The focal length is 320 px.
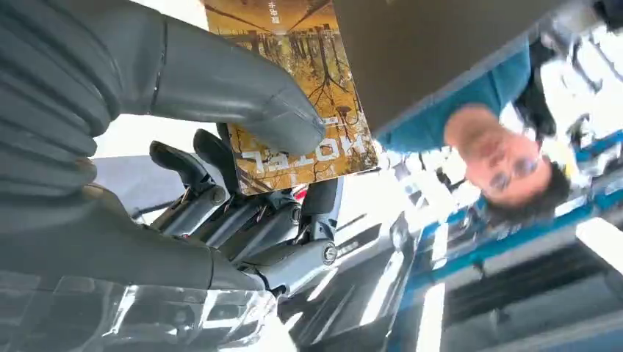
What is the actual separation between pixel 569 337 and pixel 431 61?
102.03 inches

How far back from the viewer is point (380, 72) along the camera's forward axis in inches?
12.86

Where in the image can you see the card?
[327, 81]

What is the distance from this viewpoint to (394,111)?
0.32 metres

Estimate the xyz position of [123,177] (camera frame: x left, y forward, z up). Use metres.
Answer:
(1.446, 2.422, 0.012)

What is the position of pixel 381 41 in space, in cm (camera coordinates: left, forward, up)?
(-7.2, 32.8, 14.3)

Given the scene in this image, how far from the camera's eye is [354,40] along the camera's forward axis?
0.34m

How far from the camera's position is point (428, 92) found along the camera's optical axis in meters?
0.30

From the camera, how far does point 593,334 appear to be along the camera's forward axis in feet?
6.50

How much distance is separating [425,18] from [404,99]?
0.08 metres

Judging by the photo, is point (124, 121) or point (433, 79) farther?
point (124, 121)

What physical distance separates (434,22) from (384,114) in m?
0.10

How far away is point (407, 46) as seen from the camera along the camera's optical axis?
1.036 ft

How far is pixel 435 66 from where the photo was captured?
300 mm

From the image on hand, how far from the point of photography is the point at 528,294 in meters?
3.00

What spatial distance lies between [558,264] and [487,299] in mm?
746
